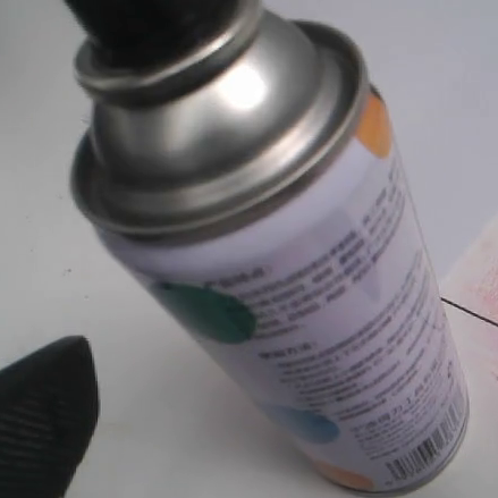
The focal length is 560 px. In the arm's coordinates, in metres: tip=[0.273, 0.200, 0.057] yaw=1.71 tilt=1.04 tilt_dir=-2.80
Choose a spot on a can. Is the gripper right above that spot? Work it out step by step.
Can: at (295, 273)
Going straight down, the gripper lands at: (334, 421)
Gap right in the picture ≈ 0.007 m, ignoring height (the point only appears left of the landing spot because of the viewpoint)
Gap up in the picture ≈ 0.008 m
Picture right, in the arm's axes = (cos(yaw), sin(yaw)) = (cos(1.71), sin(1.71)) = (-0.139, 0.990)
Picture up, in the arm's axes = (-sin(yaw), cos(yaw)) = (-0.990, -0.139)
Move = gap right × picture right + gap up × picture up = 0.007 × (-0.139, 0.990) + 0.008 × (-0.990, -0.139) = (-0.009, 0.006) m
Target = tip + move = (0.273, 0.200) + (-0.009, 0.006) = (0.264, 0.206) m
Distance to move = √((-0.009)² + 0.006²) = 0.011 m
Lined up (within 0.02 m)? 0.011 < 0.02, so yes
